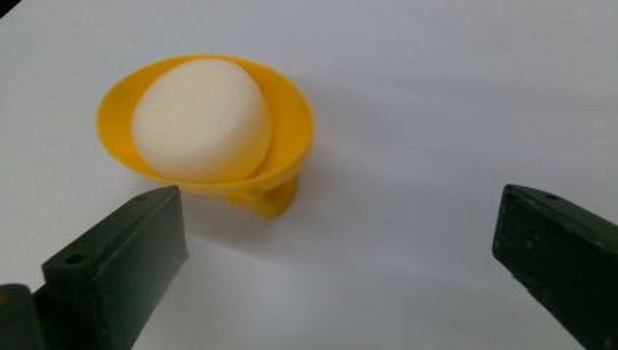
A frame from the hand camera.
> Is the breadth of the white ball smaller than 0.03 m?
No.
